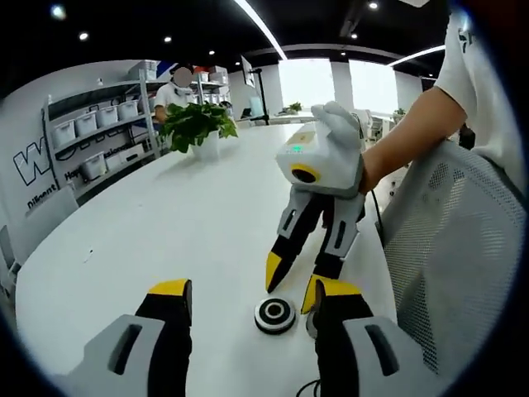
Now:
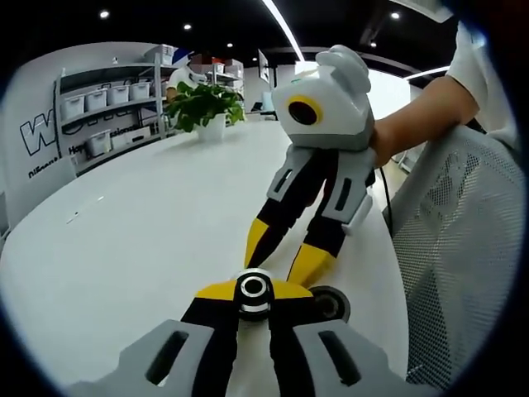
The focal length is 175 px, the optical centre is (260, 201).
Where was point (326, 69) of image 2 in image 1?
[323, 130]
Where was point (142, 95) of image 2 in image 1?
[131, 114]
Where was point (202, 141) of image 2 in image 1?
[199, 159]
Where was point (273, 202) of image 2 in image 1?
[283, 238]
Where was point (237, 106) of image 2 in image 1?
[229, 121]
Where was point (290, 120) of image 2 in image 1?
[293, 178]
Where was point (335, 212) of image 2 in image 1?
[335, 249]
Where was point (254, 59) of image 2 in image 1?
[237, 63]
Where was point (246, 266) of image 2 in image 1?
[266, 292]
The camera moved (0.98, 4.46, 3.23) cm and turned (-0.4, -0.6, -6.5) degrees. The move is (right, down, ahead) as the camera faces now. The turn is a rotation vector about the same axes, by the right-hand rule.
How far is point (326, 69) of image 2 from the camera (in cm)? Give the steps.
Same point in image 1: (323, 130)
Lens distortion: too large to triangulate
Depth ≈ 9.3 cm
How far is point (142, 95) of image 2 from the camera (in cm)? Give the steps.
Same point in image 1: (131, 114)
Lens distortion: too large to triangulate
Depth ≈ 152.4 cm
